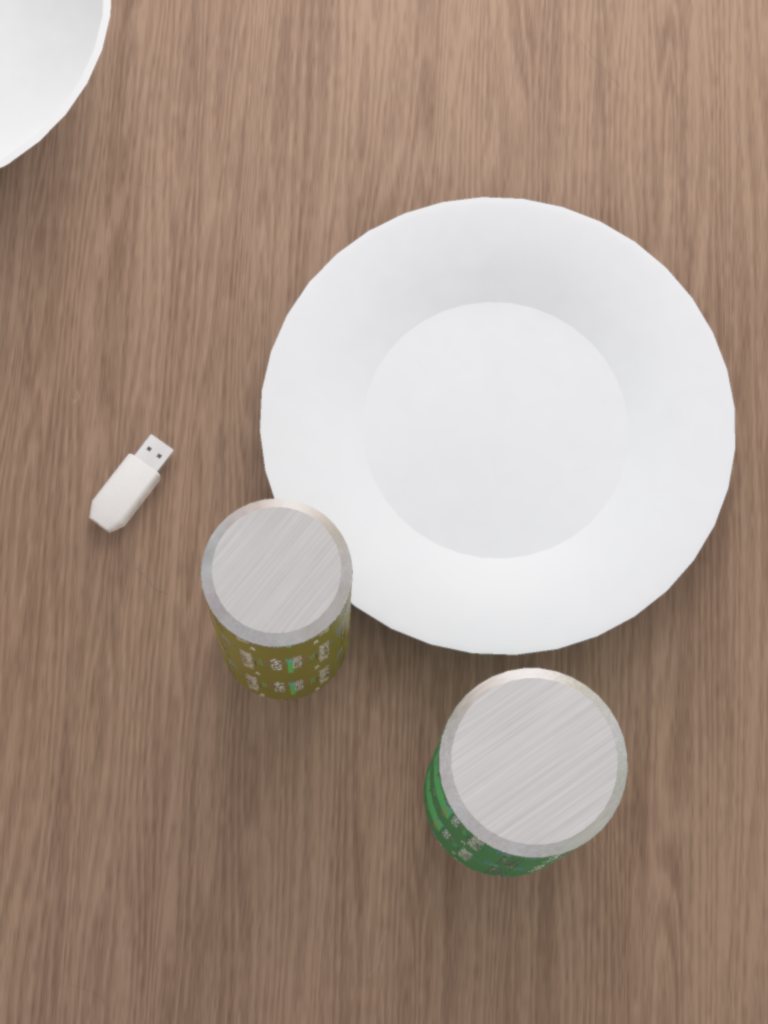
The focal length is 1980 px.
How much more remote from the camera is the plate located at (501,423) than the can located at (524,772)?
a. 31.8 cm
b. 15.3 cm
b. 15.3 cm
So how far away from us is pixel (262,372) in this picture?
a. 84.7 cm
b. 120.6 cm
a. 84.7 cm
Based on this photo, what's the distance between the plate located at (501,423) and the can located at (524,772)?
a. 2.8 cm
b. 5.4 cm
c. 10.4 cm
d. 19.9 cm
d. 19.9 cm
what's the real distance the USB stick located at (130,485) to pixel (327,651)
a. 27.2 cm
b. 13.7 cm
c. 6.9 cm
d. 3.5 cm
b. 13.7 cm
